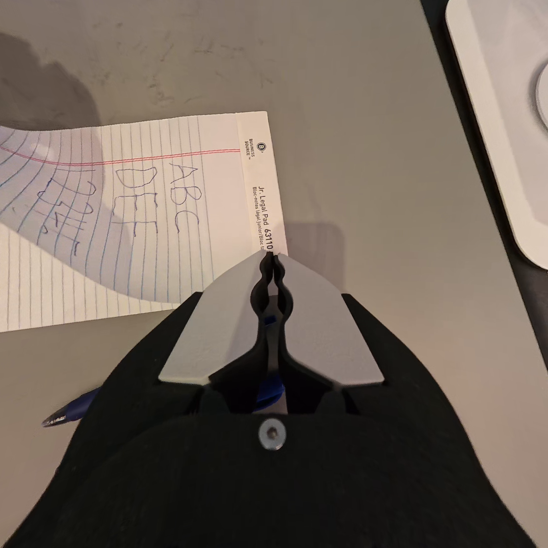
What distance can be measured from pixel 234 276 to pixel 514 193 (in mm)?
200

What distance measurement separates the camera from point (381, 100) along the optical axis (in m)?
0.168

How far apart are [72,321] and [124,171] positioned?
0.102 meters

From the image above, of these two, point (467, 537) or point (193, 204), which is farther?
point (193, 204)

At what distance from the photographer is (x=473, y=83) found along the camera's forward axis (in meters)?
0.167

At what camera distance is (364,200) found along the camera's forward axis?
158 mm

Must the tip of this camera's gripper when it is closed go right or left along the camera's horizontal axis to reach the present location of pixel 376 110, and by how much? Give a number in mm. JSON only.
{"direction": "right", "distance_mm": 75}

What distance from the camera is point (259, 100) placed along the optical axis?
0.165m

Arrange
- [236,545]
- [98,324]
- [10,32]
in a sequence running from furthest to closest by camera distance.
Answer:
[10,32], [98,324], [236,545]

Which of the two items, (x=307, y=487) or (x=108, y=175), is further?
(x=108, y=175)

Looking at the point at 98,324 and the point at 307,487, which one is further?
the point at 98,324

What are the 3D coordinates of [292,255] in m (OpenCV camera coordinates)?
(0.012, -0.012, 0.153)

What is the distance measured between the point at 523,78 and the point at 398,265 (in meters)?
0.171

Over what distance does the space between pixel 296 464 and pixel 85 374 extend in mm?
154

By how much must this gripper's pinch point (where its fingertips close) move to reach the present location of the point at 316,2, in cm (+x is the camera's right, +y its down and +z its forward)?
(3.3, -19.6, 3.3)

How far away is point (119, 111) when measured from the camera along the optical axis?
160mm

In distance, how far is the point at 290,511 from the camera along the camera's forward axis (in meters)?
0.039

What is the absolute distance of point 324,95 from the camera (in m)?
0.167

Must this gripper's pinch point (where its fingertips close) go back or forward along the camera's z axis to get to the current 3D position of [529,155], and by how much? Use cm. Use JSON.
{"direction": "forward", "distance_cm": 2.0}

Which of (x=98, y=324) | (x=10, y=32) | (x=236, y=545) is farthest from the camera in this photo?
(x=10, y=32)

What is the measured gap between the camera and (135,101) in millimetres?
161

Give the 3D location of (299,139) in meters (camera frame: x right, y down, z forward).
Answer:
(0.018, -0.094, 0.162)

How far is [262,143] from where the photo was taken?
160 mm

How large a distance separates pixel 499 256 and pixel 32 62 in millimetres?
351

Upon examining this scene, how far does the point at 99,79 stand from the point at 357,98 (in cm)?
18.4

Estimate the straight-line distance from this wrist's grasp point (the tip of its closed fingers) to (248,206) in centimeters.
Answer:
4.1

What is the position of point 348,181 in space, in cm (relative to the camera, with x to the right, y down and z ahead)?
(5.2, -6.4, 16.0)
